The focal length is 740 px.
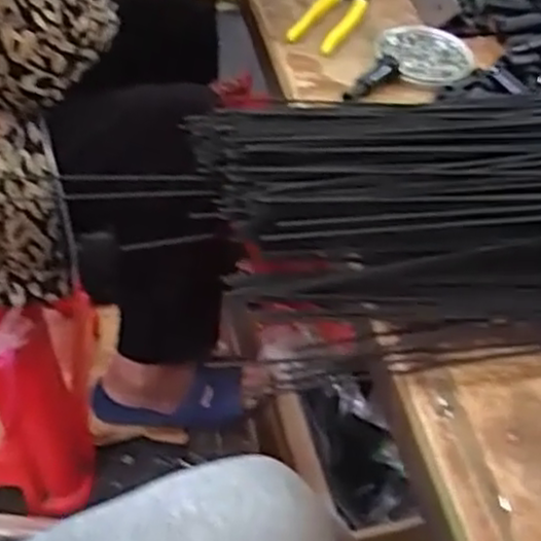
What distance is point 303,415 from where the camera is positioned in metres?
1.035

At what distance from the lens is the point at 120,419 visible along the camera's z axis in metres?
1.048

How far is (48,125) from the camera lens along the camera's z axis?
0.758 metres

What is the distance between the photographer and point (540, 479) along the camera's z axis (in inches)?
16.03

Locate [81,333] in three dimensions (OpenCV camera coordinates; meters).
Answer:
(-0.337, 0.111, 1.363)

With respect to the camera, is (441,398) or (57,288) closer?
(441,398)

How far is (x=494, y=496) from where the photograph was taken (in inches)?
15.81

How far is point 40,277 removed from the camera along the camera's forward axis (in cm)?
77.3

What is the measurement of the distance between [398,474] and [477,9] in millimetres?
591

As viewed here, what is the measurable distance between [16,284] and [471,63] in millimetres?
498

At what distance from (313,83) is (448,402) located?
338 mm

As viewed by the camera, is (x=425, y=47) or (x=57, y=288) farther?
(x=57, y=288)

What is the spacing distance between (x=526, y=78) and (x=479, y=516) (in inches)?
16.88

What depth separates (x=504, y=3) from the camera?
762 millimetres

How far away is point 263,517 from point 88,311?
0.964 meters

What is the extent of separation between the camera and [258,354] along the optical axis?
1066 mm

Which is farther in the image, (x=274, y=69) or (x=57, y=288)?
(x=57, y=288)

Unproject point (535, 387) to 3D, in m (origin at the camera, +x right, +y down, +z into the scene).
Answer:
(0.160, 0.070, 0.448)

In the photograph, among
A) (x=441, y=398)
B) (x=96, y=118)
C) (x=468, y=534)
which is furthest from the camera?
(x=96, y=118)

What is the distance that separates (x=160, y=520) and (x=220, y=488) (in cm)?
3.9

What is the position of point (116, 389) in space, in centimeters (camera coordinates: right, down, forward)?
(-20.2, 15.6, 100.9)

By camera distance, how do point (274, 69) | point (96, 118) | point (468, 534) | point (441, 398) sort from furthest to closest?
1. point (96, 118)
2. point (274, 69)
3. point (441, 398)
4. point (468, 534)

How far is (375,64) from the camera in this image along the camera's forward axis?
654 millimetres
